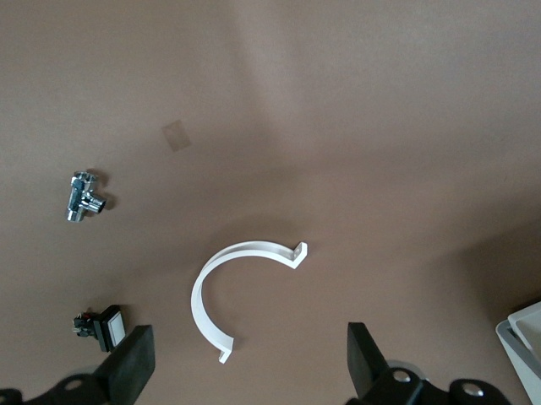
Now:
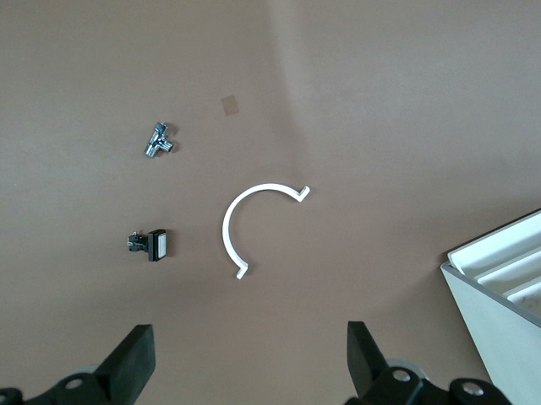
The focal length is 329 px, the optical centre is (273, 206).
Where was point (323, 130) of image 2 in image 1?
[322, 160]
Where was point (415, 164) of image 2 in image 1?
[464, 198]
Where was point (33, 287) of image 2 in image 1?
out of view
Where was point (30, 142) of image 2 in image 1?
out of view
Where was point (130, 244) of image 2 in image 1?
[77, 330]
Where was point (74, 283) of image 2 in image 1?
[19, 373]
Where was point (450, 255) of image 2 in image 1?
[511, 319]
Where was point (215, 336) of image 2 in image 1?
out of view
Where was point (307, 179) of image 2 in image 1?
[303, 230]
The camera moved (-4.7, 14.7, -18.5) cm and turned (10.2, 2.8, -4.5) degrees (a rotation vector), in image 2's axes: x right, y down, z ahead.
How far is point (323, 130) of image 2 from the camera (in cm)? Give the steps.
Same point in image 1: (322, 160)
Lens distortion: small
Corrected for the turn = (322, 160) rotated by (-10.2, -2.8, 4.5) degrees = (306, 222)
Disparity in y = 222 - 130 = 92 px
Pixels from centre = 222 - 206 = 16 px
Depth = (focal length × move down - pixels from centre × move ahead) / disparity = (329 × 14.7 - 16 × (-18.5)) / 92 = (4836.3 - (-296)) / 92 = 5132.3 / 92 = 55.8 cm
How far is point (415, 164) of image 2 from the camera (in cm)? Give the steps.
Same point in image 1: (464, 198)
Lens distortion: small
Corrected for the turn = (464, 198) rotated by (-10.2, -2.8, 4.5) degrees = (444, 271)
Disparity in y = 271 - 164 = 107 px
Pixels from centre = 271 - 206 = 65 px
Depth = (focal length × move down - pixels from centre × move ahead) / disparity = (329 × 14.7 - 65 × (-18.5)) / 107 = (4836.3 - (-1202.5)) / 107 = 6038.8 / 107 = 56.4 cm
